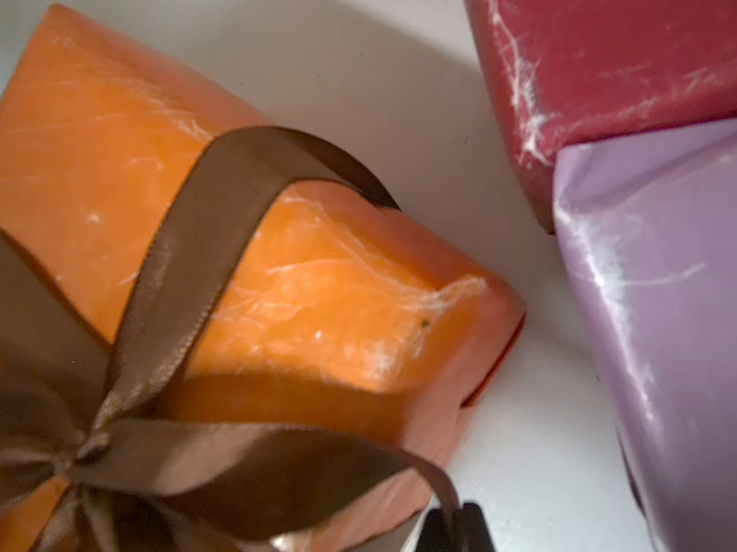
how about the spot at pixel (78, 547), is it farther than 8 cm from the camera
Yes.
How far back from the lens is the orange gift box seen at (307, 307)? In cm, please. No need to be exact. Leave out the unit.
10
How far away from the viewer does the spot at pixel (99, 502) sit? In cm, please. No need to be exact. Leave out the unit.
11
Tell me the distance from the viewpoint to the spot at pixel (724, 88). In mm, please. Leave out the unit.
75
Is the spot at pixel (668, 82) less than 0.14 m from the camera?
Yes.
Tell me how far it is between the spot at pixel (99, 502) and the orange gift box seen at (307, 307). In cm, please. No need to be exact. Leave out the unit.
5
